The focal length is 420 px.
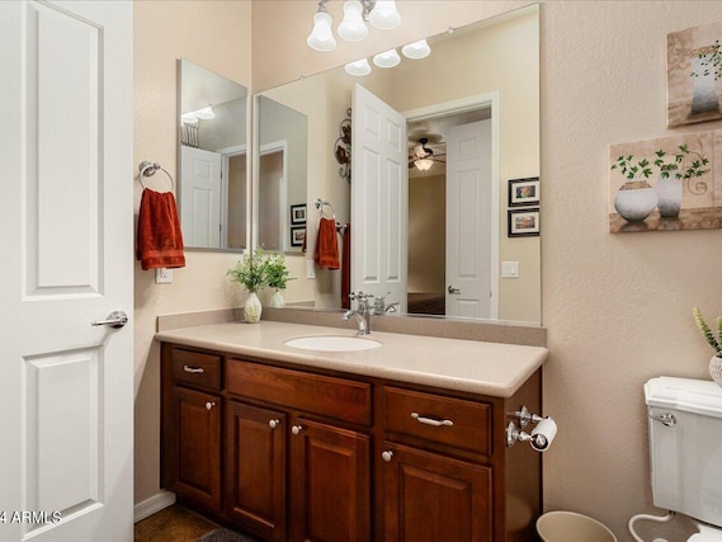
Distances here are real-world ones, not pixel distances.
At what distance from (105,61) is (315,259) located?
3.96 ft

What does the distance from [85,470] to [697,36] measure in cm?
255

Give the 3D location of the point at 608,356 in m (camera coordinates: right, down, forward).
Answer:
(0.87, 0.30, 1.44)

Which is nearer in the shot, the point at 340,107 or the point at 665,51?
the point at 665,51

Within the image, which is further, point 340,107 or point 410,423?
point 340,107

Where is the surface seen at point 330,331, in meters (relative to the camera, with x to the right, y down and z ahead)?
(-0.15, 0.30, 2.05)

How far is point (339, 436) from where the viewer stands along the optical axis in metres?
1.39

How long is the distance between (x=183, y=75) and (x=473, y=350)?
1870mm

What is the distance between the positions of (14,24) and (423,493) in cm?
193

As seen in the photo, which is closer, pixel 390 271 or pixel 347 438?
pixel 347 438

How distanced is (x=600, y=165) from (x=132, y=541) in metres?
2.28

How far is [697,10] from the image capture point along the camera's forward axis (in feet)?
4.27

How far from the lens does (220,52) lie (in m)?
2.29

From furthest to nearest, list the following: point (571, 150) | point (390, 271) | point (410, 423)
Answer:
1. point (390, 271)
2. point (571, 150)
3. point (410, 423)

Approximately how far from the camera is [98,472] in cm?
160

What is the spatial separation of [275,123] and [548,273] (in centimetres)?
167

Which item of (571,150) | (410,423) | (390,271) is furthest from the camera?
(390,271)

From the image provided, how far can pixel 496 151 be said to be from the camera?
1666 mm

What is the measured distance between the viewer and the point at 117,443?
5.43 ft

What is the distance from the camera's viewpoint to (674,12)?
134 centimetres

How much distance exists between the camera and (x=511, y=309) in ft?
5.36

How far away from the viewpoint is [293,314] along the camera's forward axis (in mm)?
2283

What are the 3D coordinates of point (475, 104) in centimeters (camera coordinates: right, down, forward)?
(47, -69, 171)
